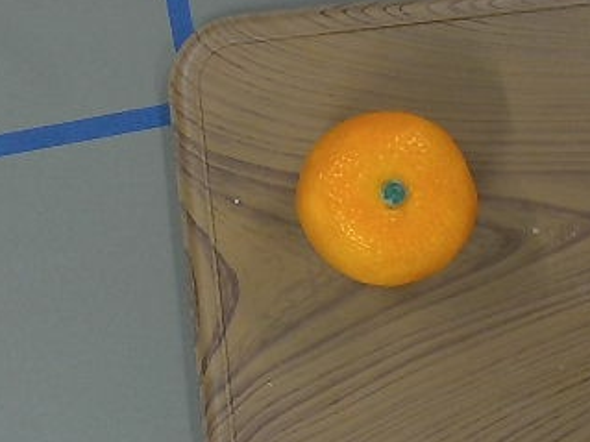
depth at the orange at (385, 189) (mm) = 328
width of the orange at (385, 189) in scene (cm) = 6.8
